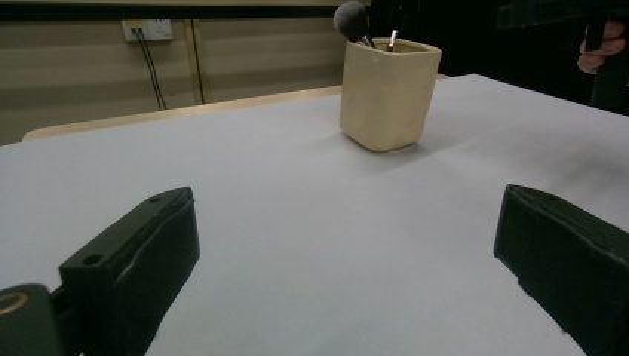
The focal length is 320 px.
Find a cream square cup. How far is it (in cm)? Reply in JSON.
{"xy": [389, 77], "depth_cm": 31.2}
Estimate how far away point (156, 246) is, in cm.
7.1
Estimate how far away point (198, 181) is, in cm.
30.0
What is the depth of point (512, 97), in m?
0.571
